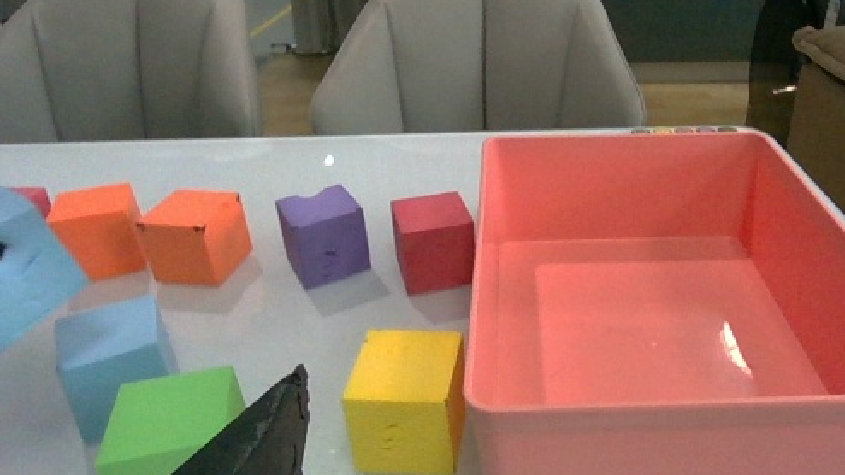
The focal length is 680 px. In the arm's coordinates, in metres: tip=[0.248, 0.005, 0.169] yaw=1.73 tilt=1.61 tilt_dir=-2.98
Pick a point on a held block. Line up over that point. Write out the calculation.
Held block: pixel (2, 265)
Going straight down, the gripper lands: below the image
Error right in the image ≈ -0.281 m
Error up in the image ≈ 0.228 m
Image right, in the arm's axes = (cos(yaw), sin(yaw)) = (cos(1.73), sin(1.73)) = (-0.159, 0.987)
Image up, in the arm's axes = (-sin(yaw), cos(yaw)) = (-0.987, -0.159)
Move = error right * image right + error up * image up = -0.281 * (-0.159, 0.987) + 0.228 * (-0.987, -0.159) = (-0.180, -0.314) m
New position = tip + move = (0.248, 0.005) + (-0.180, -0.314) = (0.068, -0.309) m
Distance to move = sqrt((-0.180)^2 + (-0.314)^2) = 0.362 m
Lined up before moving (within 0.02 m)? 0.362 >= 0.02, so no
